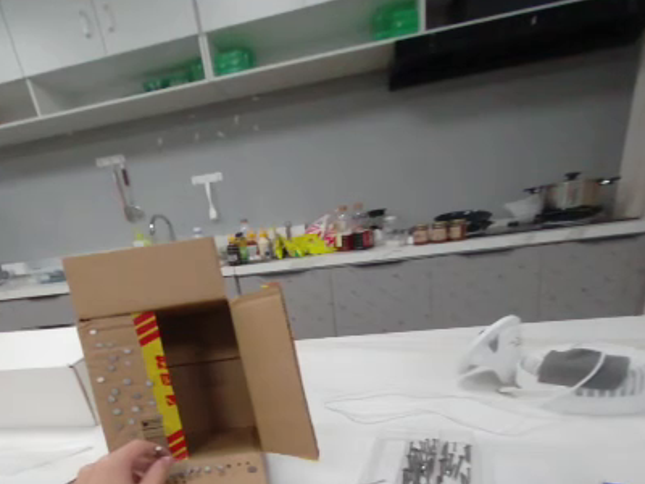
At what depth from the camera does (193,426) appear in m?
0.536

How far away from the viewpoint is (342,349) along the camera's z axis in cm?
91.0

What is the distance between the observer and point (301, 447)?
1.271ft

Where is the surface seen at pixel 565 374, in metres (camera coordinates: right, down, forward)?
(0.274, 0.197, 0.603)

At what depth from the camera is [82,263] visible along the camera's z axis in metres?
0.468

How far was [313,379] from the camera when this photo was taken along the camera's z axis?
77.5 centimetres

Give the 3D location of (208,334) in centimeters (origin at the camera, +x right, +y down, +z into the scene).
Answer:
(-13.5, 14.0, 60.2)

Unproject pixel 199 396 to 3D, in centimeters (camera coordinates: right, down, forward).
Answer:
(-14.1, 23.4, 56.0)

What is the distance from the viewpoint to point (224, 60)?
2.599 metres

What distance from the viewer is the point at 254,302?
0.442 meters

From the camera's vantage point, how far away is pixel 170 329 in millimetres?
602

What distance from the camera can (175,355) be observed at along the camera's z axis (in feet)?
1.914
